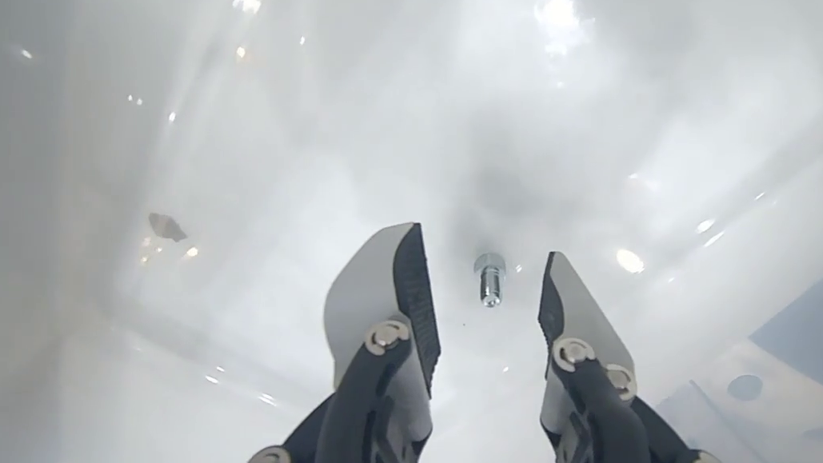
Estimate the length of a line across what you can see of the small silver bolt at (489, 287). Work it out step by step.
Real size: about 2.2 cm
Endpoints: (489, 253), (489, 307)
Size in the image = 307 - 253 = 54 px
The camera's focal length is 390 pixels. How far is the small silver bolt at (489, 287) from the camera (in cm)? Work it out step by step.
Depth = focal length * real size / size in the image = 390 * 2.2 / 54 = 15.9 cm
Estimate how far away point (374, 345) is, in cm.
9.1
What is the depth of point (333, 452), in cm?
6.8
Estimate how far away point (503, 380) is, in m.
0.20
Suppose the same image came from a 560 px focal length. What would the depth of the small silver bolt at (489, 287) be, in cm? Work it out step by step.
Depth = focal length * real size / size in the image = 560 * 2.2 / 54 = 22.8 cm
